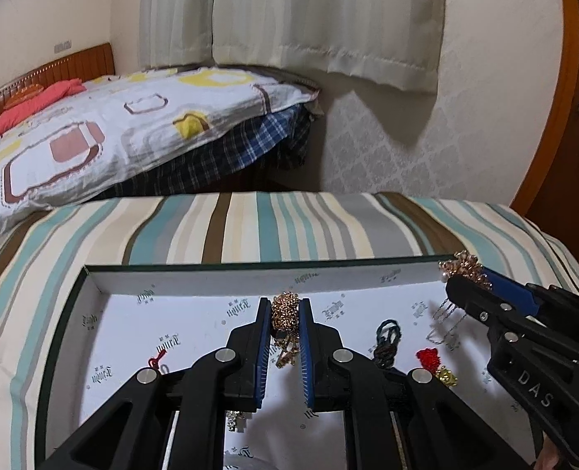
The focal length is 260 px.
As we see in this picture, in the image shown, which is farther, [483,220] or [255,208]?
[483,220]

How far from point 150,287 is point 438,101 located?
77.9 centimetres

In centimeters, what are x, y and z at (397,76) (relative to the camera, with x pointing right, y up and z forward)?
(27.5, 40.5, 51.5)

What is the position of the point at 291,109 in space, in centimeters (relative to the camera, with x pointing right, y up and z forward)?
(0.6, 37.1, 68.7)

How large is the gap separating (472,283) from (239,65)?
1.012 meters

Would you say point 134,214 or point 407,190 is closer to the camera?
point 134,214

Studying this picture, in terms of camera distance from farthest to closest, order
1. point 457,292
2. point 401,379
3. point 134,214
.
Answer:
point 134,214, point 457,292, point 401,379

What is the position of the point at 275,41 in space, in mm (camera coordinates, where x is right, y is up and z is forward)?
(-42, 609, 633)

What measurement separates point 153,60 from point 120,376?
149.1cm

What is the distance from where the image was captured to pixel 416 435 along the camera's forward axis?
43mm

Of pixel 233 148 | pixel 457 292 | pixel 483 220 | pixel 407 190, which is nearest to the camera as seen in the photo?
pixel 457 292

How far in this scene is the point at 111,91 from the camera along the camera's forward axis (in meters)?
0.722

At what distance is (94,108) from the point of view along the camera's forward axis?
1.647ft

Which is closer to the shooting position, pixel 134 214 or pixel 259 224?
pixel 259 224

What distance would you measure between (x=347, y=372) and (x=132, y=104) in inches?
28.79

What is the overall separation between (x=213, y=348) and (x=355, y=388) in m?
0.126

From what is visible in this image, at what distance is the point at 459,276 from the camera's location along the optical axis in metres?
0.130

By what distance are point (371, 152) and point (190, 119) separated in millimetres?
567

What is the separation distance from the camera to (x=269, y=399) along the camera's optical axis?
0.134 metres

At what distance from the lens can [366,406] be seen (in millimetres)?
51

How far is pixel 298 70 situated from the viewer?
0.755 meters

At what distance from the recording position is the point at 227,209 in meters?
0.285

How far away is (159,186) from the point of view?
52.0cm
